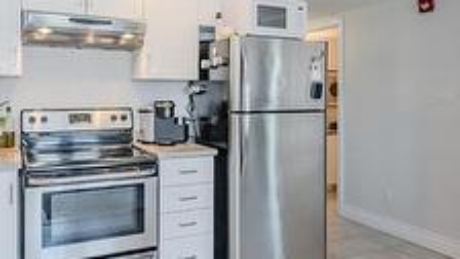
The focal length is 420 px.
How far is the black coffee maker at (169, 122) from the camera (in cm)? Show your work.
Endpoints: (171, 100), (171, 145)
Physical size ≈ 32.2 cm
Apparent size = 145 - 100 = 45 px
Depth = focal length × physical size / apparent size = 420 × 32.2 / 45 = 300.5 cm
